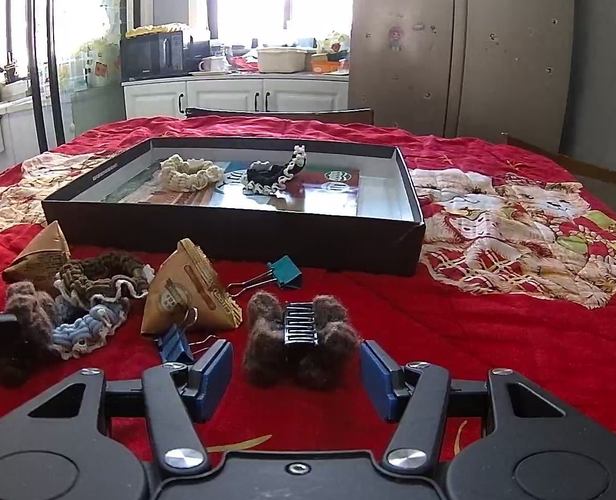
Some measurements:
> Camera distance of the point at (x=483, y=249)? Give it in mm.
289 millimetres.
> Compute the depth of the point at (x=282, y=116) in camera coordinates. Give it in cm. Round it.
85 centimetres.
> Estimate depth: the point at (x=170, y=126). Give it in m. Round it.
0.65 metres.
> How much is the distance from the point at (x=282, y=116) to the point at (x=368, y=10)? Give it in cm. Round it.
76 centimetres.
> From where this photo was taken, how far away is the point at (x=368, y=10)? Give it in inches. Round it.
48 inches.
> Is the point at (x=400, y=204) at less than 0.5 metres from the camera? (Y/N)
Y.
